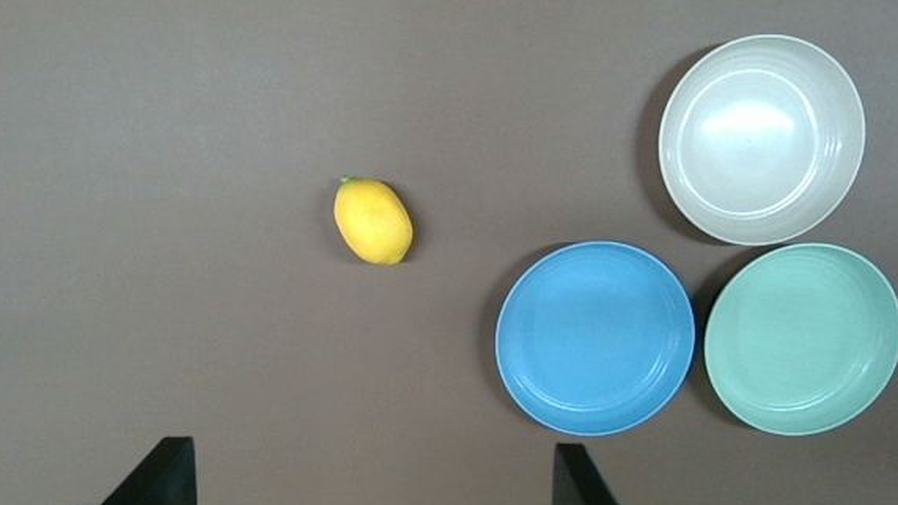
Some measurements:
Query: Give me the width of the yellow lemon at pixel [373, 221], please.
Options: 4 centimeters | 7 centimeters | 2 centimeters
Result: 7 centimeters
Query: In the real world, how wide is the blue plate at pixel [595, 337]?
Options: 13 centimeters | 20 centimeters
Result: 20 centimeters
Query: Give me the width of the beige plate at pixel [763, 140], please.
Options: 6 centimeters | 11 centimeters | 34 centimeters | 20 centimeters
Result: 20 centimeters
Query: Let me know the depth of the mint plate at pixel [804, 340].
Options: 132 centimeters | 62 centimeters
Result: 62 centimeters
